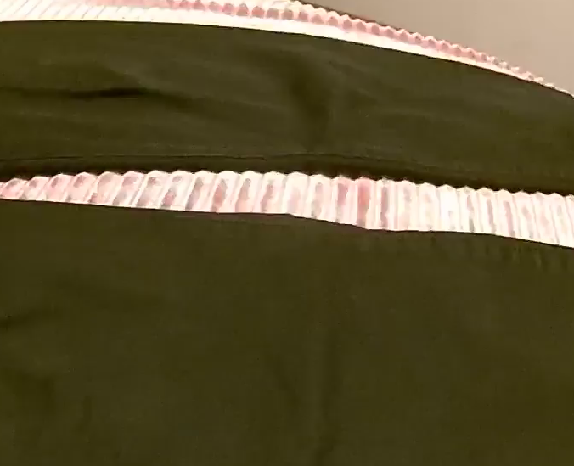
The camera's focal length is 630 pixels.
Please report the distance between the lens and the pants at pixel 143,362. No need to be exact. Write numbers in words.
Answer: ten inches
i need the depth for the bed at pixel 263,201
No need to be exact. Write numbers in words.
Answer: fourteen inches
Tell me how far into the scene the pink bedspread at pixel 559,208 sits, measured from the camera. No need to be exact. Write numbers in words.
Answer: seventeen inches
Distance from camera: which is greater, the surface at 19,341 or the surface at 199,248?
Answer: the surface at 199,248
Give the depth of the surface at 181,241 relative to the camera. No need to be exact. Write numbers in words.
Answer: twelve inches
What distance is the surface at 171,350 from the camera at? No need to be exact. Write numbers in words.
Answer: ten inches
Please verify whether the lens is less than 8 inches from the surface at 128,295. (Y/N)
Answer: N
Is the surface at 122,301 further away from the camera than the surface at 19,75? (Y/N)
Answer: N
